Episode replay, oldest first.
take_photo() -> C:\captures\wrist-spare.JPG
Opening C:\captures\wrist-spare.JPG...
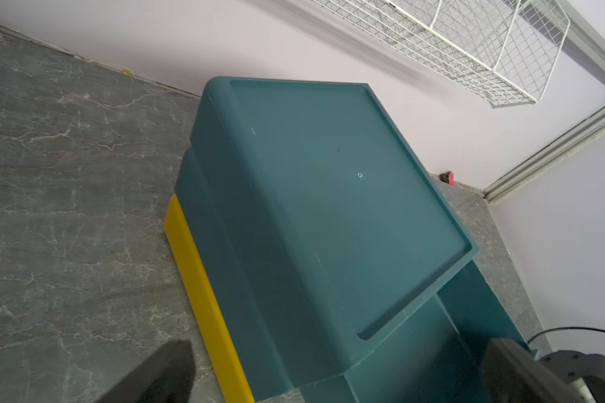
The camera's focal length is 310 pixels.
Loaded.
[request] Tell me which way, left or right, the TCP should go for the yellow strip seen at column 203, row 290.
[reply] Left, judging by the image.
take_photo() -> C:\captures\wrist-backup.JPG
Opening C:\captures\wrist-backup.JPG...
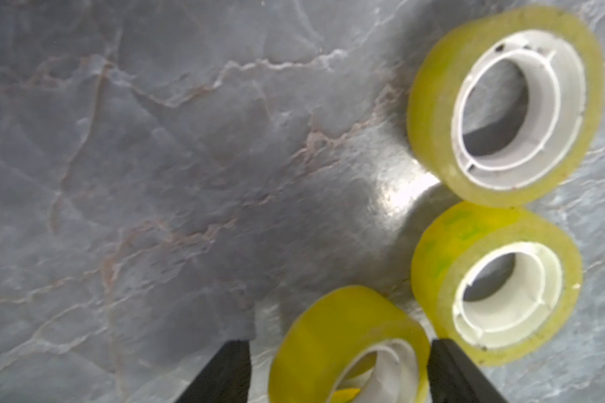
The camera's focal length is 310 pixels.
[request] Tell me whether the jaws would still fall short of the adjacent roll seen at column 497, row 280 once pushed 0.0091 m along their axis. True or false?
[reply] true
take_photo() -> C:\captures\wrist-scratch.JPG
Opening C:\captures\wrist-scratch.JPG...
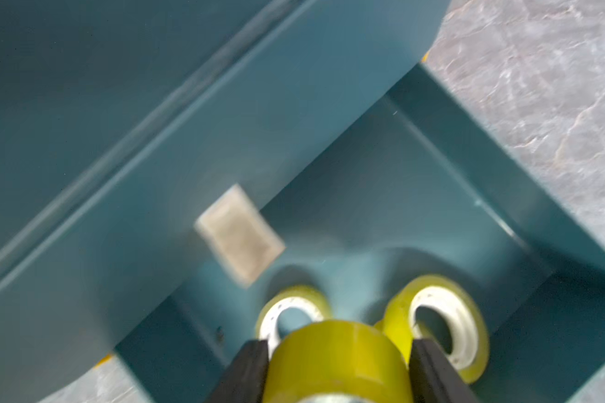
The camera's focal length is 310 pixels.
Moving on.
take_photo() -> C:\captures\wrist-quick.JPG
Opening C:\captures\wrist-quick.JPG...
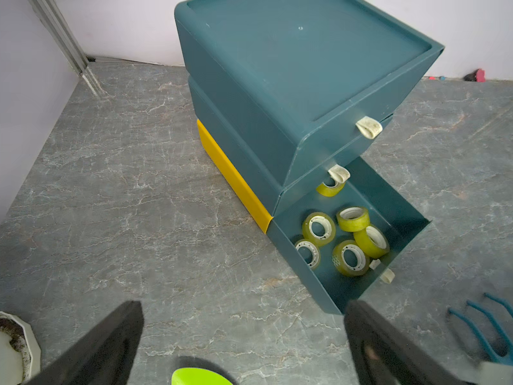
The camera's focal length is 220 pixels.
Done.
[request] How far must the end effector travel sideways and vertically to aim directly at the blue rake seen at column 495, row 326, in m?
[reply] The move is 0.337 m to the right and 0.191 m down.
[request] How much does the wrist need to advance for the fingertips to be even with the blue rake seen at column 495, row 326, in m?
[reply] Still 0.114 m.
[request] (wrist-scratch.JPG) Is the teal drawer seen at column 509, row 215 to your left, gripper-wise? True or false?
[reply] false
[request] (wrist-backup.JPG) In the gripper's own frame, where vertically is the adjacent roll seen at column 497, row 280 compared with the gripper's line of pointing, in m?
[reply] 0.008 m up.
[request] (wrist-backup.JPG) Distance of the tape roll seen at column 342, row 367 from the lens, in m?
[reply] About 0.080 m.
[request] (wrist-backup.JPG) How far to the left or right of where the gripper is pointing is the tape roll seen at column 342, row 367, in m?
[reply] Approximately 0.002 m to the right.
